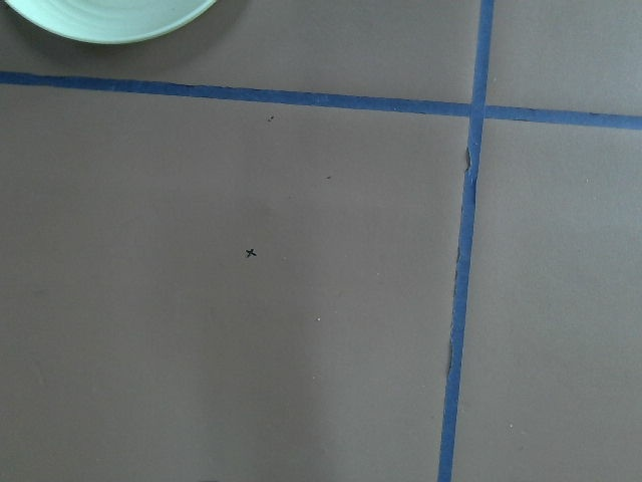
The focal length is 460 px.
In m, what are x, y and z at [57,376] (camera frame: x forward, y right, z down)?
(0.375, -0.214, 0.111)

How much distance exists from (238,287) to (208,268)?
0.093 ft

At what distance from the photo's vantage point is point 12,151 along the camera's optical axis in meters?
0.375

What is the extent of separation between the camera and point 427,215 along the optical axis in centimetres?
36.1

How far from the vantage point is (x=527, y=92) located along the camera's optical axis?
0.358m

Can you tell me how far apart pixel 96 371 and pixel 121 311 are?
0.172ft

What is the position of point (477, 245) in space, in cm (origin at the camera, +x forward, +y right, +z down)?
(36.0, 12.1, 0.5)

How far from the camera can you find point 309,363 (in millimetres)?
367

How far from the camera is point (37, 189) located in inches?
14.73

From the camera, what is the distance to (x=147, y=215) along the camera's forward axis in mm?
371

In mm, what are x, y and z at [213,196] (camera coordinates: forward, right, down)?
(369, -87, -34)

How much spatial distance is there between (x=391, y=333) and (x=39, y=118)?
0.331 metres

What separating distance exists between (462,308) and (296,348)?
0.134 meters

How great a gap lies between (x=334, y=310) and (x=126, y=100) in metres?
0.235

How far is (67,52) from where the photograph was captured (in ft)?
1.221

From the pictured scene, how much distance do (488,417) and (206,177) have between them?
29.0cm

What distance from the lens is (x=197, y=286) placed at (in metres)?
0.370

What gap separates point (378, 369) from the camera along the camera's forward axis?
0.364 metres
